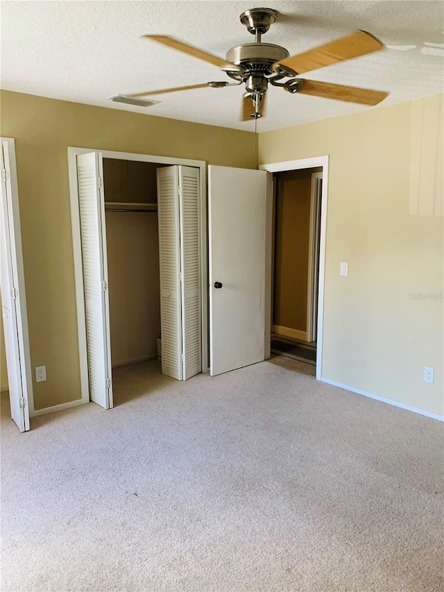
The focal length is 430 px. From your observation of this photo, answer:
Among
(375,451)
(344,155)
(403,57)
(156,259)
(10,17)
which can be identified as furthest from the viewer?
(156,259)

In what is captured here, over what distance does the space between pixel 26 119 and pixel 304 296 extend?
3.71 m

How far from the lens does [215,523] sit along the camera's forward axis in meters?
2.21

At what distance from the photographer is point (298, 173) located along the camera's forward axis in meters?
5.34

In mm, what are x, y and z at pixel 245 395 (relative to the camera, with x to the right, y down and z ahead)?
(209, 873, 3785)

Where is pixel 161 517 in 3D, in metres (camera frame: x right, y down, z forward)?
(-0.31, 1.15, 2.26)

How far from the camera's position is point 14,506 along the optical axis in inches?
92.0

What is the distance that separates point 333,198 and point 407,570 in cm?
285

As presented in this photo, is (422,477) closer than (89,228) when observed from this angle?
Yes

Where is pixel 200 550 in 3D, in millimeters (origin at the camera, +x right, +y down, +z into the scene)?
(-99, 1193, 2031)

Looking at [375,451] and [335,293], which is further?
[335,293]

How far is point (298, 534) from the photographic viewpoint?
2129mm

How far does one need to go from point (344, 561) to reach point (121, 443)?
5.35 ft

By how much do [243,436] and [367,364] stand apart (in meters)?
1.35

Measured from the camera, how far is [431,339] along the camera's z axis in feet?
10.8

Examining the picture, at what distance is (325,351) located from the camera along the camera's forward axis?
4082mm

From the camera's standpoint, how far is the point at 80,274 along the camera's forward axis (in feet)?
11.3

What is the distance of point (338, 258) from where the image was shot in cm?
387

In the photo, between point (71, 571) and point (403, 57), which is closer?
point (71, 571)

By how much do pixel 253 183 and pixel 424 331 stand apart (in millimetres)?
2074

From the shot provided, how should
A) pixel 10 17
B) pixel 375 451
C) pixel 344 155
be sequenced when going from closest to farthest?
pixel 10 17 < pixel 375 451 < pixel 344 155

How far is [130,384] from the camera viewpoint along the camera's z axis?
13.2ft

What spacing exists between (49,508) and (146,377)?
195cm
